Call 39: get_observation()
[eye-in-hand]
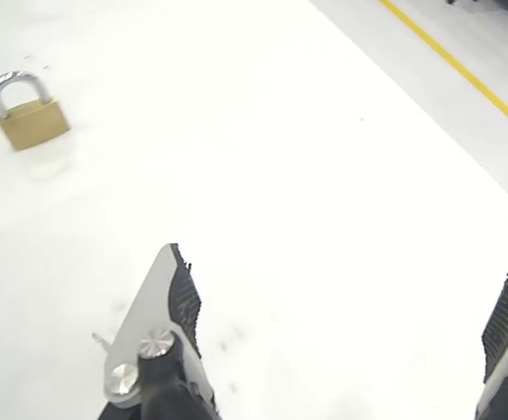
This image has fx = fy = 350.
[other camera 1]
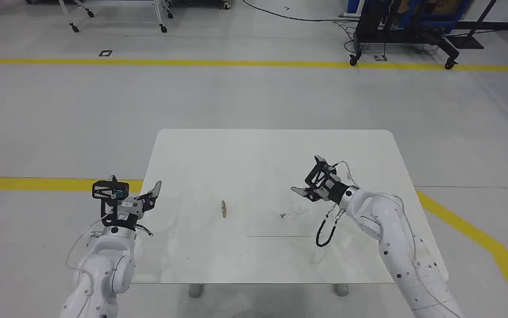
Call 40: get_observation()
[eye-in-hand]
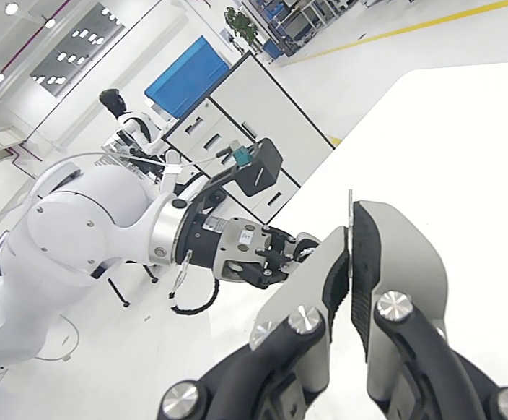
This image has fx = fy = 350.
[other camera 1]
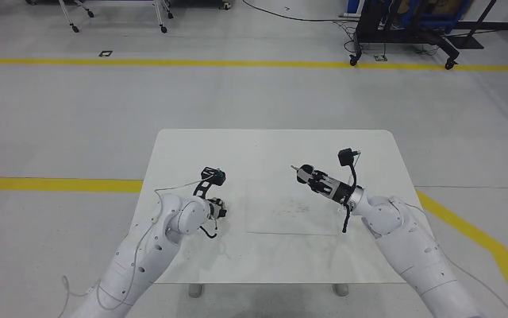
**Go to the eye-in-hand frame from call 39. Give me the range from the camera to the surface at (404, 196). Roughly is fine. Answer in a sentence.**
It's about 33 cm away.

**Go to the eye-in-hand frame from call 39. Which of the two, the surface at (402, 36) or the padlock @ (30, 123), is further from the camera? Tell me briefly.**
The surface at (402, 36).

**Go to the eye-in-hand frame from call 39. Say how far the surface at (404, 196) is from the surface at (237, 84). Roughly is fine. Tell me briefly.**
Just about 22 cm.

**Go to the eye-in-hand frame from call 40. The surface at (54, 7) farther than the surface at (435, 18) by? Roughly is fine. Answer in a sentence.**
The gap is 314 cm.

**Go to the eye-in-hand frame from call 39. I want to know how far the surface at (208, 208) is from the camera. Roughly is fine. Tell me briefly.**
Estimated at 30 cm.

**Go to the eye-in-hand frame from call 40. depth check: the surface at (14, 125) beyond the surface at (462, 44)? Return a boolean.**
True

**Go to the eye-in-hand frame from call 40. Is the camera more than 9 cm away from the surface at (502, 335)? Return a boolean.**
True

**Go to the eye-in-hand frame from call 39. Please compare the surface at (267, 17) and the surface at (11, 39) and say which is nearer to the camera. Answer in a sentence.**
It looks like the surface at (11, 39) is nearer.

